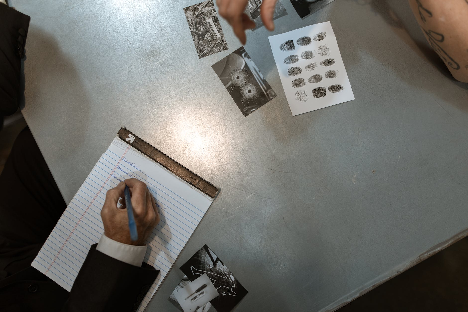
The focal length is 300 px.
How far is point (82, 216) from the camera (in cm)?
57.7
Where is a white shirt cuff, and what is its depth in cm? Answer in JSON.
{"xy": [121, 251], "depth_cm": 54.1}
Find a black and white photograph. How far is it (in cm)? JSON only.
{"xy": [244, 81], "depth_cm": 59.7}
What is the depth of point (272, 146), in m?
0.59
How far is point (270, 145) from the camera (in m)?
0.59
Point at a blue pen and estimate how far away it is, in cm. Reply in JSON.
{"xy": [130, 215], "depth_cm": 50.7}
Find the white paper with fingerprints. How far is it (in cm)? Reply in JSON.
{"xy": [311, 68], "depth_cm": 59.7}
